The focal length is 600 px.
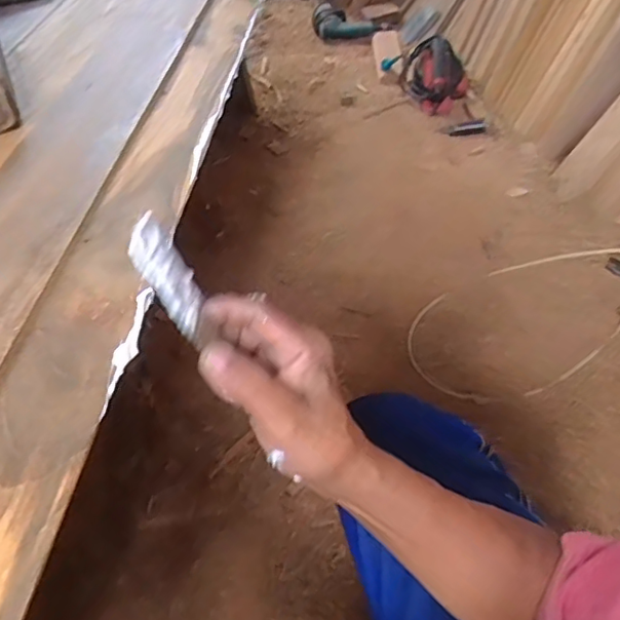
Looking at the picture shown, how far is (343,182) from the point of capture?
4.943 ft

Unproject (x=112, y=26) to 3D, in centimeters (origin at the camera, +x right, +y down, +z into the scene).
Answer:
(-17.1, -24.6, 52.2)

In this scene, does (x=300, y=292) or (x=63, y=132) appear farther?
(x=300, y=292)

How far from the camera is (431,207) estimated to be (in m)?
1.397

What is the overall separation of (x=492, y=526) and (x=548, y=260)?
0.991m

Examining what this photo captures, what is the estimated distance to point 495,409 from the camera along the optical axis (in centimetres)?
103.5

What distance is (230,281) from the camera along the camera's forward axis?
134.1 centimetres

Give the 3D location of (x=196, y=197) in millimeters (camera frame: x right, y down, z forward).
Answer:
(-266, -264, 1411)

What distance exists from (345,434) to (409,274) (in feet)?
2.994

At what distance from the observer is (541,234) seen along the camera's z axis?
1.303m

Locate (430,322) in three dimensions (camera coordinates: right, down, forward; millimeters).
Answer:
(233, 25, 1152)

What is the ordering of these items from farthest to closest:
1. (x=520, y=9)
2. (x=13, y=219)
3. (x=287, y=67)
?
(x=287, y=67), (x=520, y=9), (x=13, y=219)

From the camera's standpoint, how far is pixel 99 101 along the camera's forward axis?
1.384 ft

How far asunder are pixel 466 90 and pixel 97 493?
56.95 inches

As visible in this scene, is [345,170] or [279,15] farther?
[279,15]

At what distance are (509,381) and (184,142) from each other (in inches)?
32.74

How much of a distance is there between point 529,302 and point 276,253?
56.5cm

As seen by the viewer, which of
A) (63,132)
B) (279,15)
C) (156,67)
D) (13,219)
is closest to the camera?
(13,219)

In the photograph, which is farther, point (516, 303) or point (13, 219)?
point (516, 303)

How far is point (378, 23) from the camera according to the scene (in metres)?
1.862

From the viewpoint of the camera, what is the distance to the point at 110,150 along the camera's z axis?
0.383 m

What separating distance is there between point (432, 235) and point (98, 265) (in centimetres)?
109.6

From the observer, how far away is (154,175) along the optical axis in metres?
0.366
